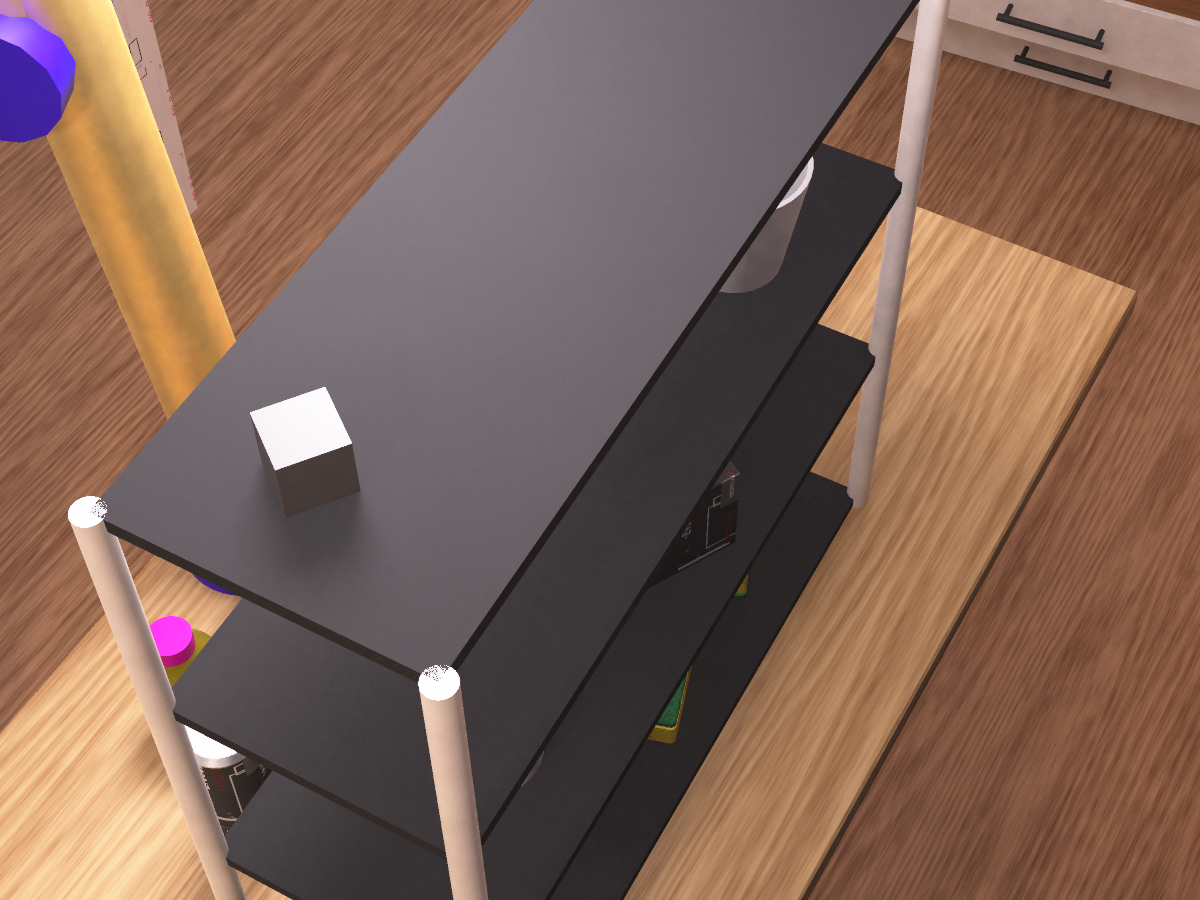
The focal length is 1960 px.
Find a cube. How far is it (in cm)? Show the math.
Location: (306, 451)
Endpoints: (288, 400), (325, 503)
Size in pixels = √((325 - 288)² + (503 - 400)²) = 109 px
True size ≈ 4.7 cm
Depth = focal length · true size / size in pixels = 1960 · 4.7 / 109 = 84.5 cm
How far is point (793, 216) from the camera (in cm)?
108.5
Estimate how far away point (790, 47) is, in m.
1.01
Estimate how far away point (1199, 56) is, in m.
2.69
